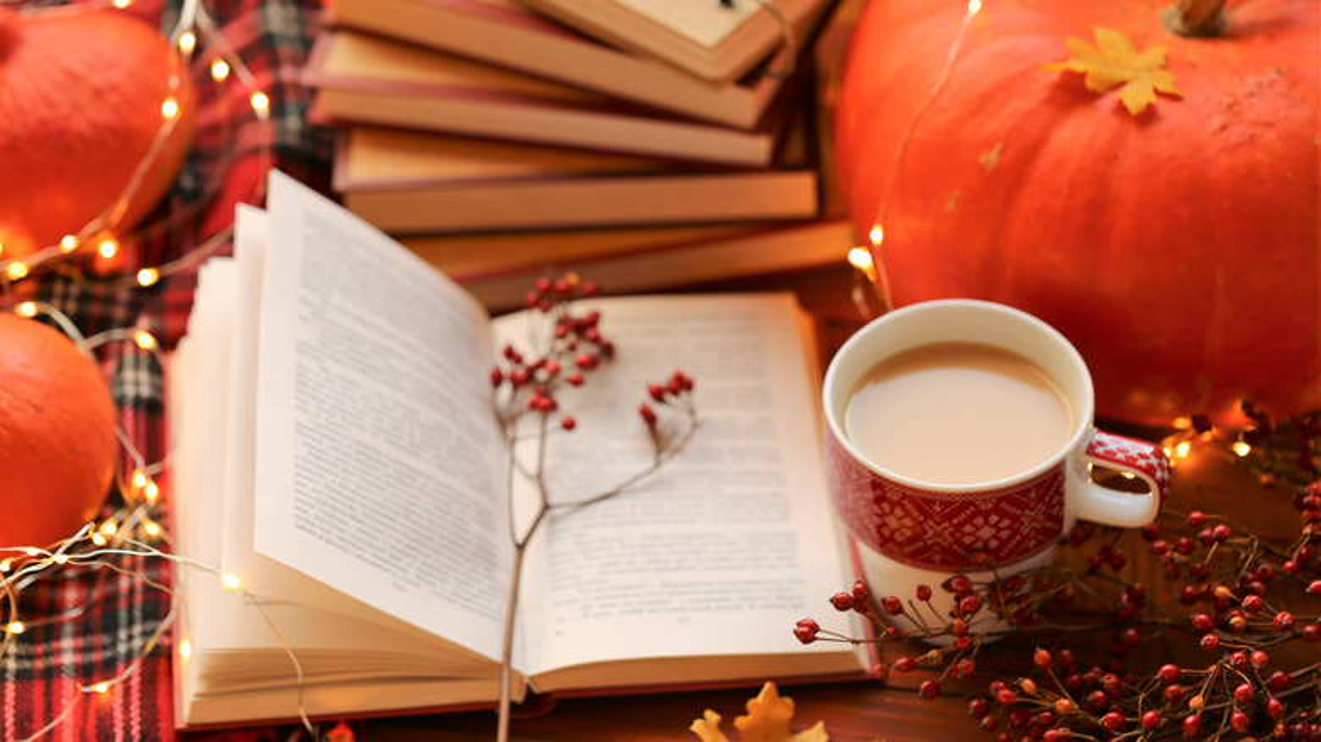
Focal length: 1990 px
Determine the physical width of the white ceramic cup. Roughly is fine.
94 mm
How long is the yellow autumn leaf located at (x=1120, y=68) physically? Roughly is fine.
50 mm
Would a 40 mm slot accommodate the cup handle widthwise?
Yes
